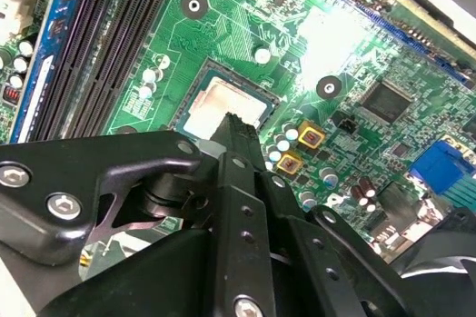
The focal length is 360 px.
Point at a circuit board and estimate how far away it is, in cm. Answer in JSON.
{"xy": [393, 100], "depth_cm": 17.6}
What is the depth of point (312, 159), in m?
0.20
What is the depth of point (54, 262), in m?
0.07
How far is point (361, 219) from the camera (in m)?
0.22
